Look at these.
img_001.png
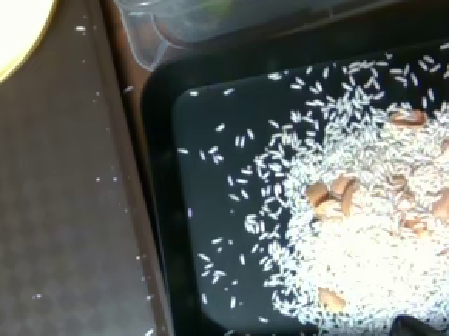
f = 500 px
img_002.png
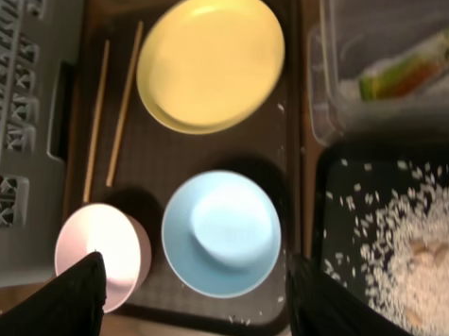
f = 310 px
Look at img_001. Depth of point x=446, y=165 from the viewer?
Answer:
That's 30 centimeters.
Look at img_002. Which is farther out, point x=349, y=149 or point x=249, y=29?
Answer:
Point x=249, y=29 lies farther out.
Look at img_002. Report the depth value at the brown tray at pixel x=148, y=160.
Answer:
Its depth is about 39 centimeters.
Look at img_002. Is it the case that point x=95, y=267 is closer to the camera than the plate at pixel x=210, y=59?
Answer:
Yes
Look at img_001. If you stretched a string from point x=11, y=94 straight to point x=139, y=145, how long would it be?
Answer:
Somewhere around 10 centimeters.
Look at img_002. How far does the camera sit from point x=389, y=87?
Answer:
Depth: 29 centimeters.
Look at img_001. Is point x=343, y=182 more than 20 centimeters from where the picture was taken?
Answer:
Yes
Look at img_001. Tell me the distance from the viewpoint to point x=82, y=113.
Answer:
The depth is 32 centimeters.
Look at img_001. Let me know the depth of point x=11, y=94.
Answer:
Point x=11, y=94 sits about 33 centimeters away.
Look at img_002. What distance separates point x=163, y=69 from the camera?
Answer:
The camera is 40 centimeters from point x=163, y=69.
